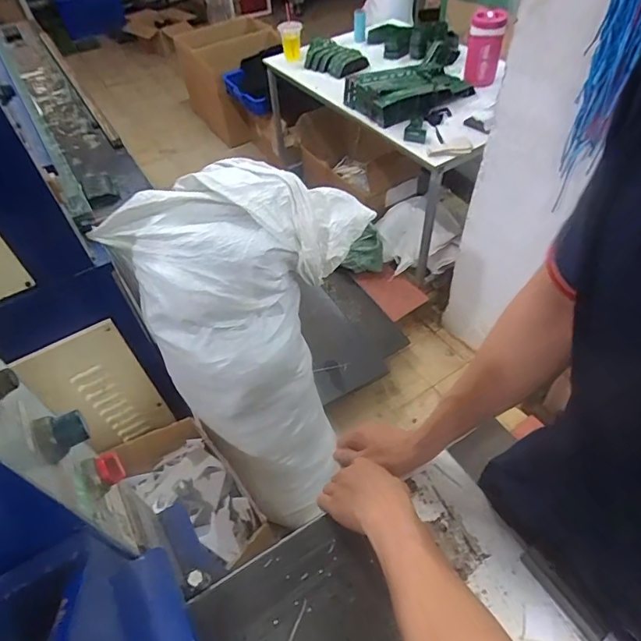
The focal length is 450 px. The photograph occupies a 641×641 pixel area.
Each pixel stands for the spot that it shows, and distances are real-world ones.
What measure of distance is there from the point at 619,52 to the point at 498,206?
0.460 meters

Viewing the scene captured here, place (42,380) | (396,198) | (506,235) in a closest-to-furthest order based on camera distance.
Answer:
(42,380) → (506,235) → (396,198)

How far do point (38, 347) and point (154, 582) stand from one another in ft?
2.407

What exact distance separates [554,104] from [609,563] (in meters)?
1.120

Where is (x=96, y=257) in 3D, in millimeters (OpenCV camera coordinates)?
(-441, -123, 893)

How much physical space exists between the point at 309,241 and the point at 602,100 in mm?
710

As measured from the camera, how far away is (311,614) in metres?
0.480

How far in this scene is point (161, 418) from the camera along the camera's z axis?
4.259 feet

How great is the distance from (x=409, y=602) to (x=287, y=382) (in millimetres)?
804

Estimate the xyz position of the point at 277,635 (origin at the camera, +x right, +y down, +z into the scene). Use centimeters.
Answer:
(-4.5, 32.5, 46.9)

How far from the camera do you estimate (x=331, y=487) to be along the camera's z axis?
0.547 metres

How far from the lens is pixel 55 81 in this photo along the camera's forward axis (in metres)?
1.356

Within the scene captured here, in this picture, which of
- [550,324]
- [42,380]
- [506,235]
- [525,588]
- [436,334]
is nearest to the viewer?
[550,324]

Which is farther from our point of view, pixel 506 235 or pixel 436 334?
pixel 436 334

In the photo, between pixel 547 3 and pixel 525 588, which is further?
pixel 547 3

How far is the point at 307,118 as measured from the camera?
2229 mm

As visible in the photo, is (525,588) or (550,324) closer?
(550,324)

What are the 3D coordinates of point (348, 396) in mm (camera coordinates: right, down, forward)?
(102, 280, 1672)

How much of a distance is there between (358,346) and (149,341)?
2.852 ft

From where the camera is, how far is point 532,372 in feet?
1.593

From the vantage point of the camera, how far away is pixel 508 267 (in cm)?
136.8

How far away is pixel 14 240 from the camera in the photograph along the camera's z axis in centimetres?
77.1

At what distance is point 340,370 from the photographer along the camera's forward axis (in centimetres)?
170.0
